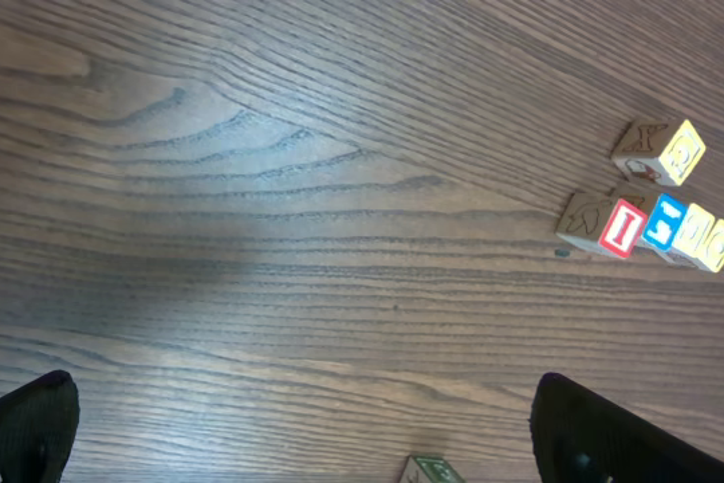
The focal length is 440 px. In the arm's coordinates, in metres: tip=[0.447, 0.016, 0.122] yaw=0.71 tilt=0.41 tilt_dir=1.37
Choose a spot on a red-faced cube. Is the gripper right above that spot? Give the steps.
Red-faced cube: pixel (601, 223)
Where the gripper would land: (212, 258)
Offset right in the image ~ 0.226 m
Offset up in the image ~ 0.011 m
Image right, in the arm's axes = (cos(yaw), sin(yaw)) = (cos(0.71), sin(0.71)) = (0.758, 0.652)
Image up, in the arm's axes = (-sin(yaw), cos(yaw)) = (-0.652, 0.758)
Move = offset right * image right + offset up * image up = 0.226 * (0.758, 0.652) + 0.011 * (-0.652, 0.758) = (0.164, 0.156) m
New position = tip + move = (0.447, 0.016) + (0.164, 0.156) = (0.611, 0.172) m
Length of the move = sqrt(0.164**2 + 0.156**2) = 0.226 m
Lined up (within 0.02 m)? 0.226 >= 0.02, so no
